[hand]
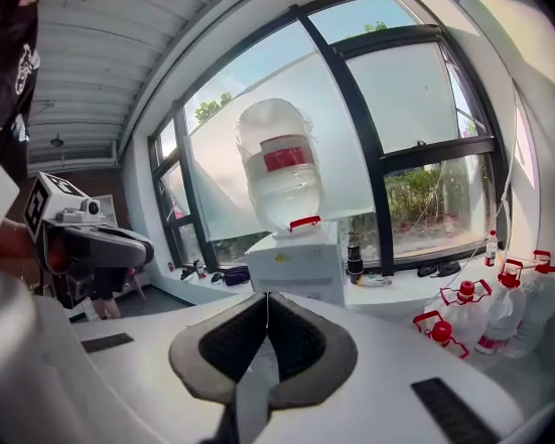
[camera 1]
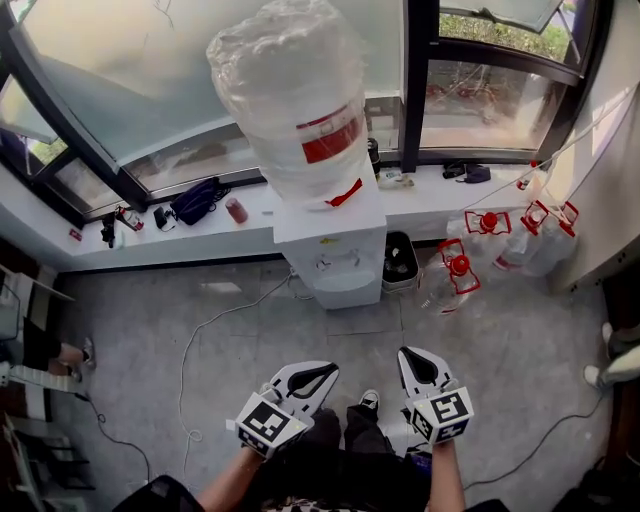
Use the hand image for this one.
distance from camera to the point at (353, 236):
1.02 m.
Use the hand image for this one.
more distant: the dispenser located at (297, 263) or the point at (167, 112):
The point at (167, 112).
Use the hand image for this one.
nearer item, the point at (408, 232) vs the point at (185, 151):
The point at (408, 232).
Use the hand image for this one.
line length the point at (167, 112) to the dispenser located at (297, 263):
2.58 m.
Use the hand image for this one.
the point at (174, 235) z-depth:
2.14 m.
